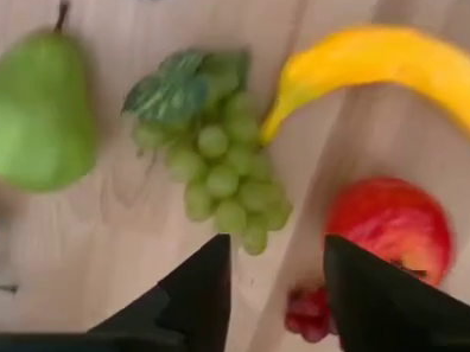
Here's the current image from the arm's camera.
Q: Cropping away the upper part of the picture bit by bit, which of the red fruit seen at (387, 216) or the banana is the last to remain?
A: The red fruit.
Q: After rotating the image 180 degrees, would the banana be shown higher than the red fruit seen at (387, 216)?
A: No.
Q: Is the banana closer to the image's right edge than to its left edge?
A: Yes.
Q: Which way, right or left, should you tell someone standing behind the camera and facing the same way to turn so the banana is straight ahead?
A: Right.
